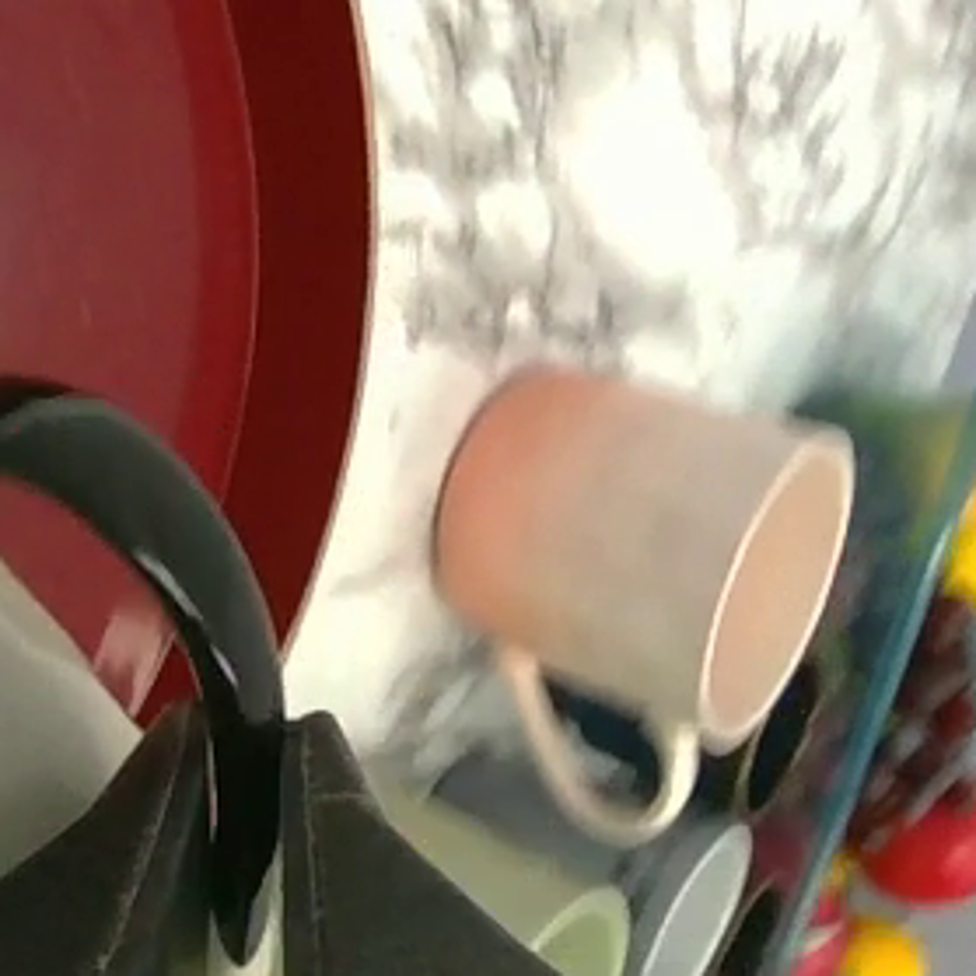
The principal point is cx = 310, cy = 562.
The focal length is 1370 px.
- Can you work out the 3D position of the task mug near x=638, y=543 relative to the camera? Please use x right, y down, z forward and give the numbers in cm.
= (8.3, -0.5, 34.6)
